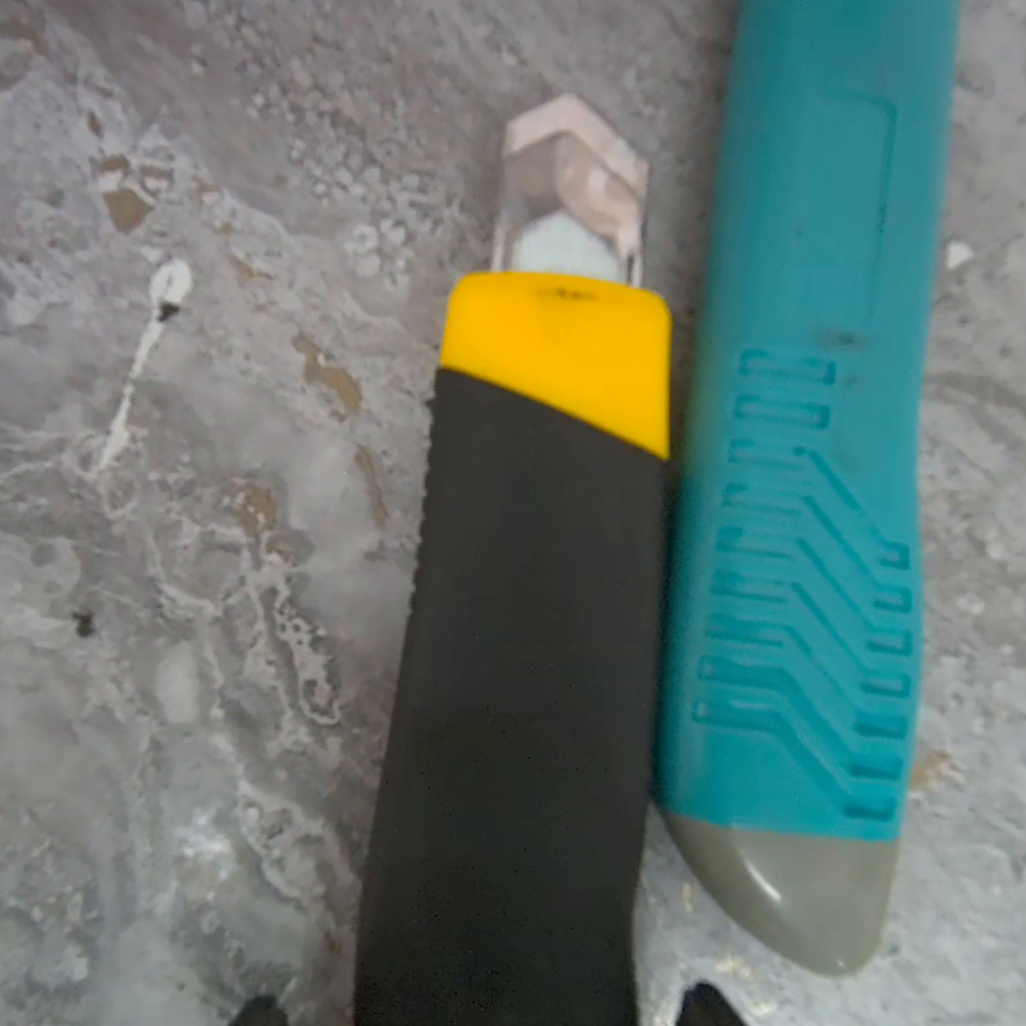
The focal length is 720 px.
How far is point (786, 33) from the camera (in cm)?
8.7
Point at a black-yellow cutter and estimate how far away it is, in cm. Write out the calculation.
Pixel: (519, 683)
Edges: (400, 667), (657, 678)
Span in pixels = sqrt((657 - 400)^2 + (678 - 667)^2) = 257 px
Actual span ≈ 3.3 cm
Depth = focal length * actual span / span in pixels = 720 * 3.3 / 257 = 9.2 cm
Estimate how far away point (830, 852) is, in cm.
9.3
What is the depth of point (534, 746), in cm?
8.9
